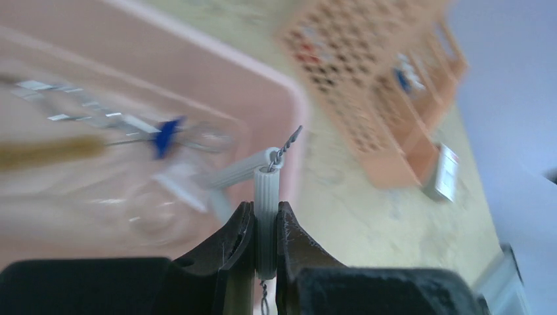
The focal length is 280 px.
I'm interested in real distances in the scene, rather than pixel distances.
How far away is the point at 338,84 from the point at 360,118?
2.41 inches

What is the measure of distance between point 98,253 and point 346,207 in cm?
34.8

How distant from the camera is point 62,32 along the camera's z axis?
0.241 metres

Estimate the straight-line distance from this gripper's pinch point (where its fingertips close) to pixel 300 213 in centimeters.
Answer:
28.0

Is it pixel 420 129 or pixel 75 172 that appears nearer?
pixel 75 172

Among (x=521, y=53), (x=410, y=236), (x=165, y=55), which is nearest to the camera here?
(x=165, y=55)

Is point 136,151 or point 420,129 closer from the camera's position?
point 136,151

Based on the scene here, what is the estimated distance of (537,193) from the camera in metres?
0.647

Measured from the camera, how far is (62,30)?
0.239 m

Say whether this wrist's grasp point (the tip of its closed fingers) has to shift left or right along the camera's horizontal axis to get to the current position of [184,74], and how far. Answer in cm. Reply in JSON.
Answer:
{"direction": "left", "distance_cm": 8.7}

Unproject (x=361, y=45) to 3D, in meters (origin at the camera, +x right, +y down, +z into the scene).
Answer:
(0.100, -0.145, 0.355)

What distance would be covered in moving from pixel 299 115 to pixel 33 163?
25.5 cm

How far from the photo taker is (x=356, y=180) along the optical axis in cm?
49.0

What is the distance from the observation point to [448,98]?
539 mm

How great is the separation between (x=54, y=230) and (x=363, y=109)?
1.302ft

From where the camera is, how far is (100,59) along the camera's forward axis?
0.271m

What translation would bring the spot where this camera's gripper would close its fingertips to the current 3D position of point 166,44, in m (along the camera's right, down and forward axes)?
(-0.088, -0.121, 0.083)

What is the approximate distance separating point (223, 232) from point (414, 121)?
0.449m

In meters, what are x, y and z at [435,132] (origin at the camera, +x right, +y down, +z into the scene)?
(0.350, -0.063, 0.644)

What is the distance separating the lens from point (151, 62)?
10.32 inches

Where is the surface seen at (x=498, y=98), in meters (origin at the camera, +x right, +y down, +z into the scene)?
(0.506, -0.146, 0.653)

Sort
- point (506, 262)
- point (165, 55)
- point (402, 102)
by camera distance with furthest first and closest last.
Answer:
1. point (506, 262)
2. point (402, 102)
3. point (165, 55)

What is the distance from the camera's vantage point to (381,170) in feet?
1.552

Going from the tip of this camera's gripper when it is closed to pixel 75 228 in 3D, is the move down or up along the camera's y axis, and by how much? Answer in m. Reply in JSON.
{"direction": "down", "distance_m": 0.042}

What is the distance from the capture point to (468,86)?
0.696 m

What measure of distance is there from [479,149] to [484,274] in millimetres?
304
